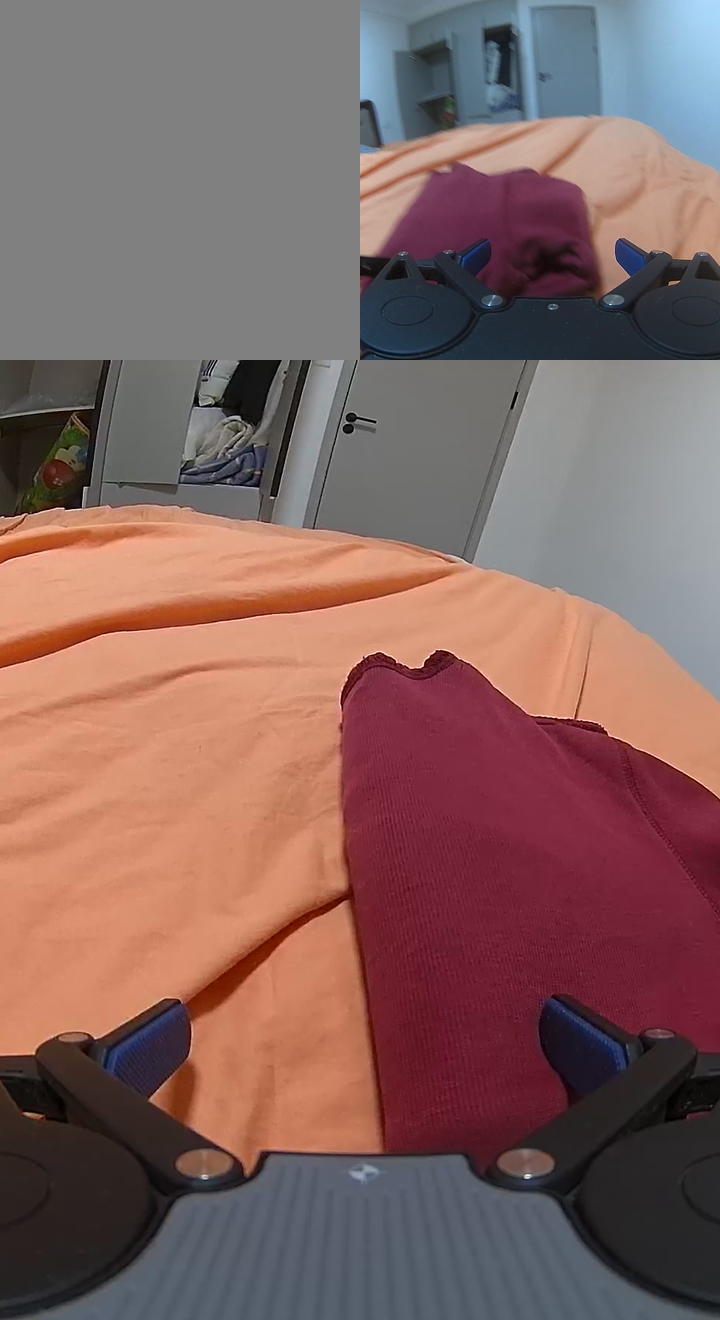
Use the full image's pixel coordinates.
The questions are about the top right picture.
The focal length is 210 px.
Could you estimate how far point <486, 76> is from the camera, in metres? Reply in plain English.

In this image, the depth of point <486, 76> is roughly 2.61 m.

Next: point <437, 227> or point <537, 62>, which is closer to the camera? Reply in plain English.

The nearer to the camera, of point <437, 227> and point <537, 62>, is point <437, 227>.

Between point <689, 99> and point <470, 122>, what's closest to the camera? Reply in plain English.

Weighing point <689, 99> against point <470, 122> for camera distance, the nearer is point <689, 99>.

